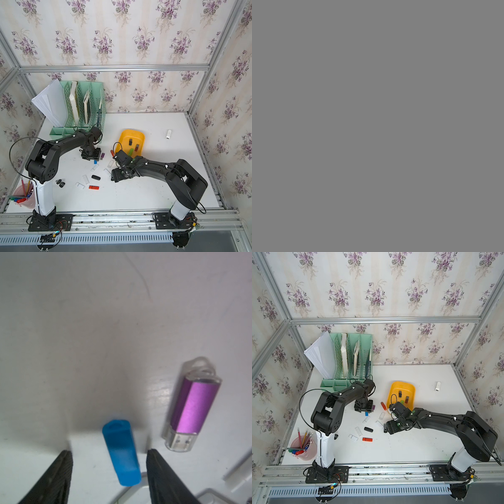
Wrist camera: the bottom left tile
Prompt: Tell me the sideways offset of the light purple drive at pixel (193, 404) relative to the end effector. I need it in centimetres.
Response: Roughly 4.3 centimetres right for the light purple drive at pixel (193, 404).

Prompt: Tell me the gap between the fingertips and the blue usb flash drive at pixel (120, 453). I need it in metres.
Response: About 0.009 metres from the blue usb flash drive at pixel (120, 453).

